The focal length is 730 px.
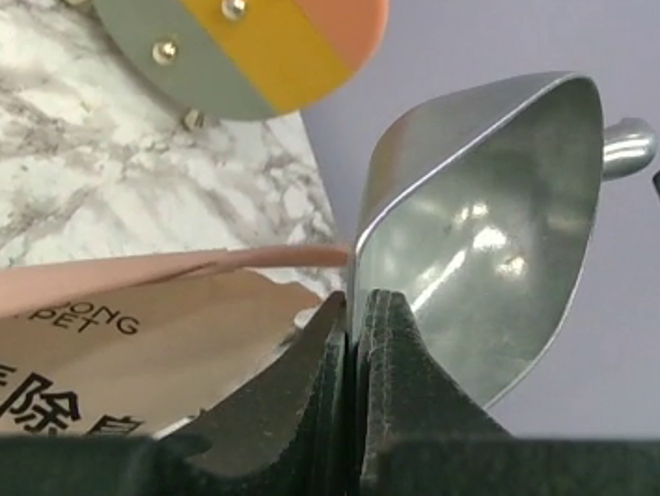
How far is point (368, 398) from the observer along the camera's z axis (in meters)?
0.09

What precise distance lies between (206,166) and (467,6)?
376 millimetres

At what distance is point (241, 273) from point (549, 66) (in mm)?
655

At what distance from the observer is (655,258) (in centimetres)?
73.3

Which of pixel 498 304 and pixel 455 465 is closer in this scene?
pixel 455 465

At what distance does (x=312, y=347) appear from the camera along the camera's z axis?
11.1 cm

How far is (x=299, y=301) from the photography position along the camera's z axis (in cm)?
26.5

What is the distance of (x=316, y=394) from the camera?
0.09 metres

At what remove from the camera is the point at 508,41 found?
82.4 cm

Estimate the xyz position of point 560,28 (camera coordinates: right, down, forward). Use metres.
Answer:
(0.259, -0.246, 0.792)

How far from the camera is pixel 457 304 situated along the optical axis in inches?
7.77

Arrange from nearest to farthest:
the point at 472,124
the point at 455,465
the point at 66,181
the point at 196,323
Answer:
the point at 455,465 < the point at 472,124 < the point at 196,323 < the point at 66,181

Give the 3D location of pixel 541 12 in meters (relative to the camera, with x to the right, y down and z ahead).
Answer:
(0.241, -0.269, 0.804)

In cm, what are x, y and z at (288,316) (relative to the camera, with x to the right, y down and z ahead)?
(-1.5, 2.4, 26.6)

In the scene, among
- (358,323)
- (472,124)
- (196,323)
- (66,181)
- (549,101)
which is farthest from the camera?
(66,181)

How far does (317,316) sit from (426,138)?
0.172ft

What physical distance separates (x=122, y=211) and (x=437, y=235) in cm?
45.0

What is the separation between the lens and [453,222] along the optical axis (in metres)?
0.20

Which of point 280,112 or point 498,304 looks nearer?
point 498,304

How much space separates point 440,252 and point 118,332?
0.363 ft

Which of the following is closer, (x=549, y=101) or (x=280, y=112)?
(x=549, y=101)

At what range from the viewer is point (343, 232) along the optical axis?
91.4cm

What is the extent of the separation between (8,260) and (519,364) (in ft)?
1.33
